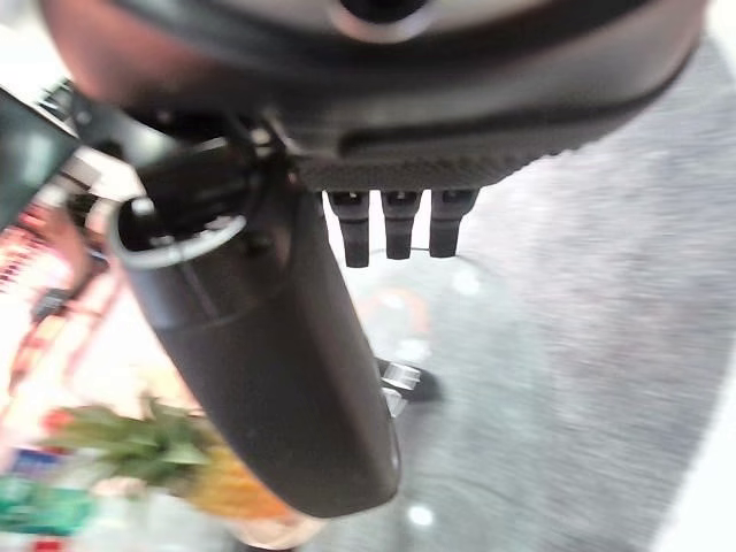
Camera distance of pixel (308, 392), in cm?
Maybe 8.0 centimeters.

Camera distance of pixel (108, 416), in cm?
Maybe 26.7 centimeters.

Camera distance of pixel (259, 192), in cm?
Maybe 5.7 centimeters.

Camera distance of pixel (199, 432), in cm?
Maybe 27.4 centimeters.

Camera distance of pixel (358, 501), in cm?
Maybe 11.3 centimeters.

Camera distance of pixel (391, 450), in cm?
Maybe 11.3 centimeters.

